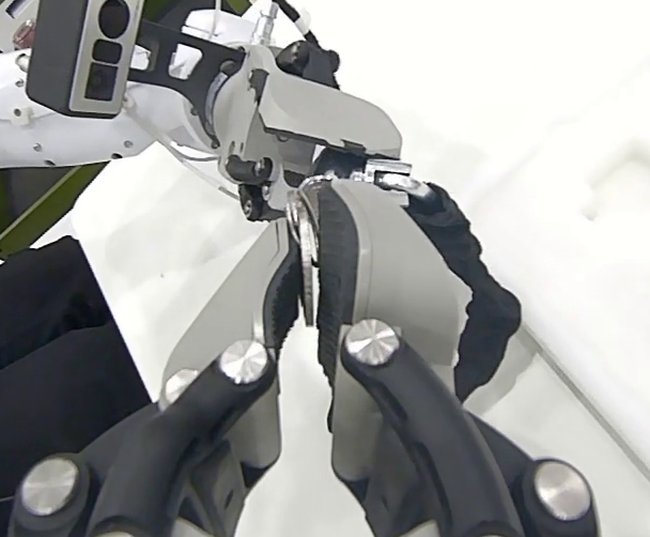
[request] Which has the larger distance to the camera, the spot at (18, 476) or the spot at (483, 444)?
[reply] the spot at (18, 476)
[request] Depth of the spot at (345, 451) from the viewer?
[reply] approximately 3.9 inches
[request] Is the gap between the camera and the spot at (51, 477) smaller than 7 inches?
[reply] yes
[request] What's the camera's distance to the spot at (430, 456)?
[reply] approximately 2.8 inches
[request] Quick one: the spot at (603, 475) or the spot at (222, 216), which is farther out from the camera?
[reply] the spot at (222, 216)
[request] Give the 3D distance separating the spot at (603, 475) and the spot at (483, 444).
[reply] approximately 10.8 inches
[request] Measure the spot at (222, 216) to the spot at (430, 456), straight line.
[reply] approximately 18.0 inches
